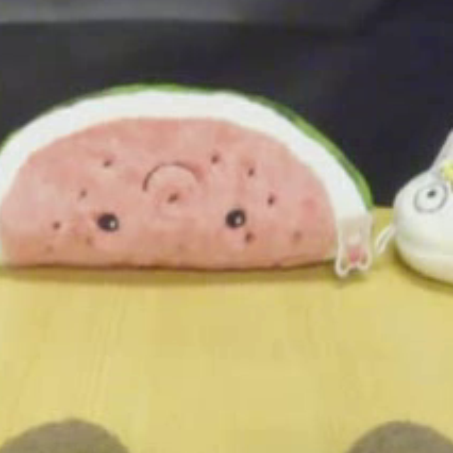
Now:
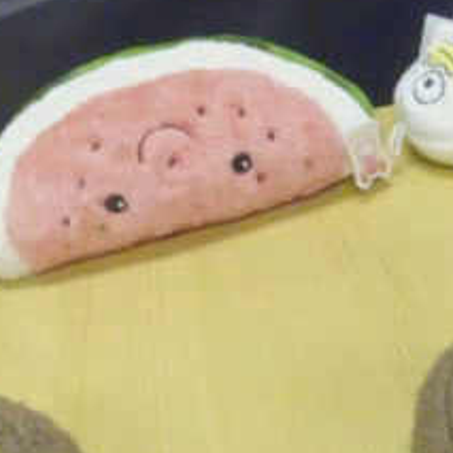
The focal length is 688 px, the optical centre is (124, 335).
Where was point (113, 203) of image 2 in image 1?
[106, 221]
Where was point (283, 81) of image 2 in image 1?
[298, 155]
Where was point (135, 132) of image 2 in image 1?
[147, 162]
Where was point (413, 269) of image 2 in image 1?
[362, 351]
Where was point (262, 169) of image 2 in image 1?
[253, 229]
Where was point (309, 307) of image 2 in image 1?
[255, 361]
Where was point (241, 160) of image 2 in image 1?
[236, 216]
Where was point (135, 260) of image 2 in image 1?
[107, 280]
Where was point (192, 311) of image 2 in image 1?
[145, 338]
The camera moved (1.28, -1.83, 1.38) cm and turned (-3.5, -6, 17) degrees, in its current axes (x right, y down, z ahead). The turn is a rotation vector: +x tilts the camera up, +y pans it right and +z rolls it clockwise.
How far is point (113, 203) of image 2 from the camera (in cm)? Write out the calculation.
Same point in image 1: (106, 221)
Lens distortion: too large to triangulate
Depth by eye ≈ 46.6 cm
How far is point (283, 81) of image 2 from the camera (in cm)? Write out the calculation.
Same point in image 1: (298, 155)
Lens distortion: too large to triangulate
Depth by eye ≈ 43.6 cm
